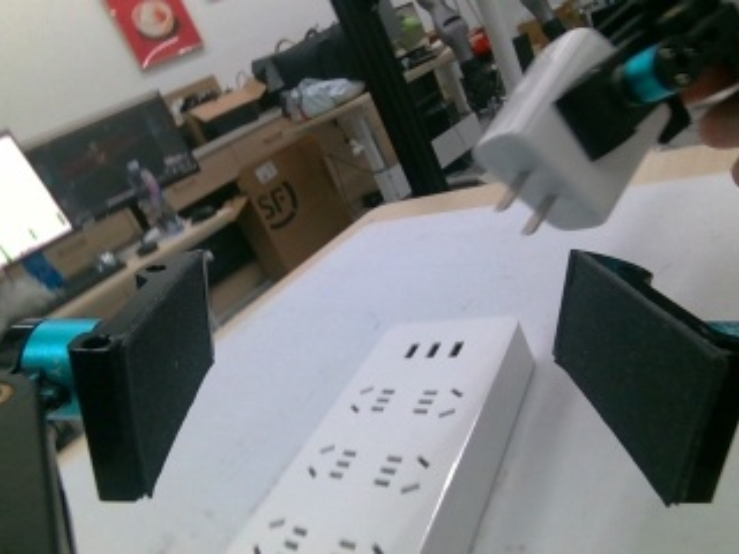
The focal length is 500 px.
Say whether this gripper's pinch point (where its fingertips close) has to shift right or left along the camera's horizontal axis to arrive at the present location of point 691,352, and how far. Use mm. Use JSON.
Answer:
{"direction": "right", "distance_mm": 43}

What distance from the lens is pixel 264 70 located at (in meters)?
3.052

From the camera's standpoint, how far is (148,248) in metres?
1.525

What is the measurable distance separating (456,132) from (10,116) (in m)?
2.417

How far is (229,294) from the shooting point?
271.6cm

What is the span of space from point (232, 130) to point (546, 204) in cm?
306.3

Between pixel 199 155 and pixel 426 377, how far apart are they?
2682 mm

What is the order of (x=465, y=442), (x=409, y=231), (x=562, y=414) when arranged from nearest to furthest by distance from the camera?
1. (x=465, y=442)
2. (x=562, y=414)
3. (x=409, y=231)

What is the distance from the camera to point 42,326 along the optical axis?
7.9 cm

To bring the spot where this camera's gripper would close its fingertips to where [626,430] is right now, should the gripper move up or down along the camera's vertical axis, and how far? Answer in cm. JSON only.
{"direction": "down", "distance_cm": 1.9}

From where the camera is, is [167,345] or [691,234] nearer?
[167,345]

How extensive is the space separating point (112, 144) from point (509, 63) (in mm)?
1569

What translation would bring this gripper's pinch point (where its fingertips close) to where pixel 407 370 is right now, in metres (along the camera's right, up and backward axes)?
(0.017, -0.043, -0.158)

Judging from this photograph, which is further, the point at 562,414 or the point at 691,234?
the point at 691,234

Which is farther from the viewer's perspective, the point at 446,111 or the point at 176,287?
the point at 446,111

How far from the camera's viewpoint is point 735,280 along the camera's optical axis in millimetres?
277

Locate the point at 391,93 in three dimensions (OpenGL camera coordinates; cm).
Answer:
(5.9, 51.3, -140.7)

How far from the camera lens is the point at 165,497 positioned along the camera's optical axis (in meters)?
0.311

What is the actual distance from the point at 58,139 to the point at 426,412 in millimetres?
1791

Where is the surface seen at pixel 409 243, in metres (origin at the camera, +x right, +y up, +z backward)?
(0.041, 0.035, -0.529)

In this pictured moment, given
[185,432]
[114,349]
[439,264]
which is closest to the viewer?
[114,349]

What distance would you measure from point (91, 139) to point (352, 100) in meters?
1.130

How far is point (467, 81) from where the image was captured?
2591 mm

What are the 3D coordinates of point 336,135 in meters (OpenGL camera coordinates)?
(-0.189, 0.782, -2.756)

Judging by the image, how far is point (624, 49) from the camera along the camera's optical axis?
0.159 metres

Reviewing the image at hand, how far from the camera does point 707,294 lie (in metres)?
0.276

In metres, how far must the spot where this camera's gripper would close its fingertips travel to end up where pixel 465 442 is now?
0.120
